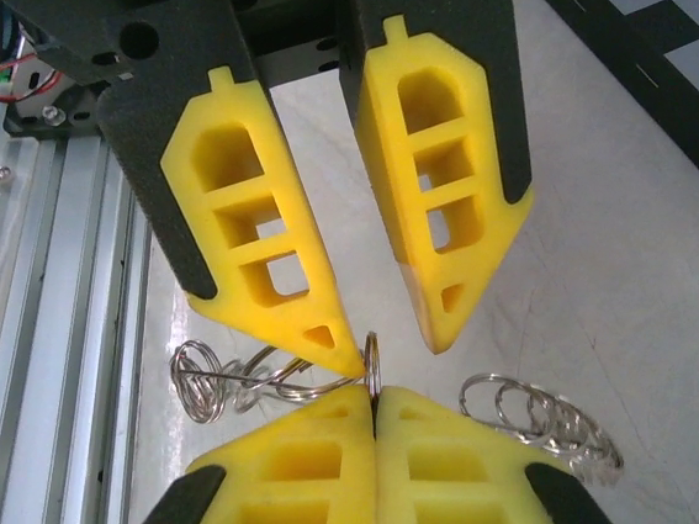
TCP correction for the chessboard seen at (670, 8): Right 8.2 inches and up 2.6 inches
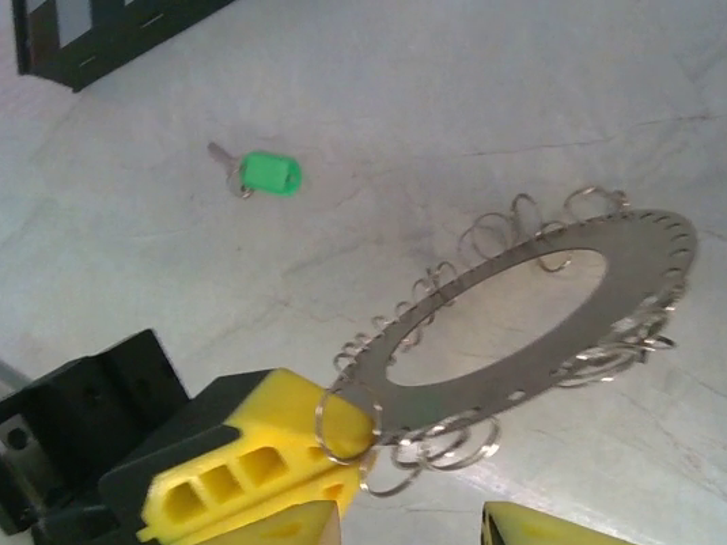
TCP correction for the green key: Left 3.3 inches and up 0.5 inches
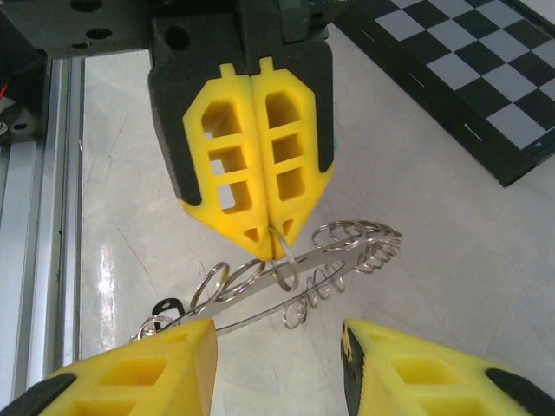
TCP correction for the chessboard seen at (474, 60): Right 8.0 inches and up 2.2 inches
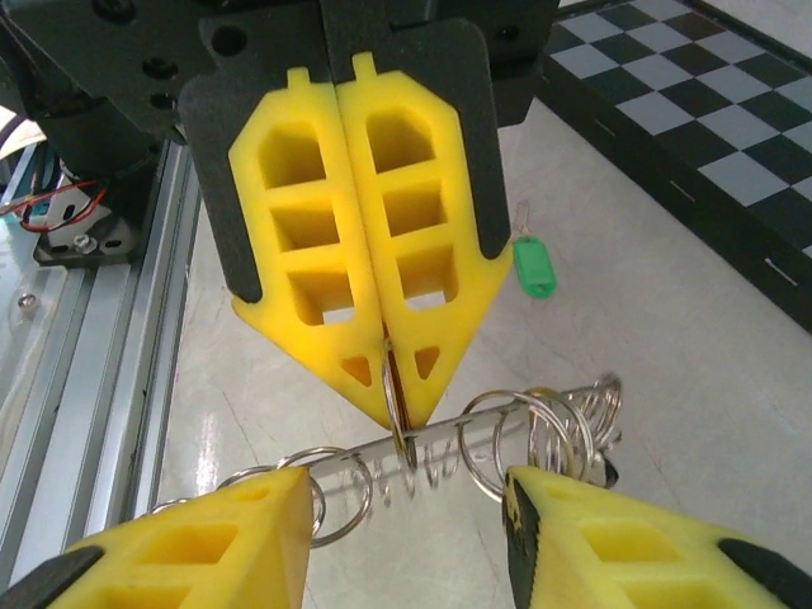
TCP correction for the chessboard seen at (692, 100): Right 8.4 inches and up 1.9 inches
